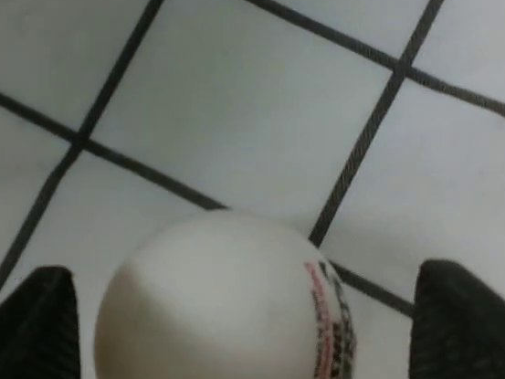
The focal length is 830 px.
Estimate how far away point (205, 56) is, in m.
0.157
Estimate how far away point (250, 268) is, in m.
0.116
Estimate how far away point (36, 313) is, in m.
0.099
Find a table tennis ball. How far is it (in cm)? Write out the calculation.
Pixel: (223, 322)
Edge pixels: (98, 318), (350, 318)
Span in pixels = 350 − 98 = 252 px
Actual span ≈ 3.6 cm
Depth = focal length × actual span ÷ span in pixels = 830 × 3.6 ÷ 252 = 11.9 cm
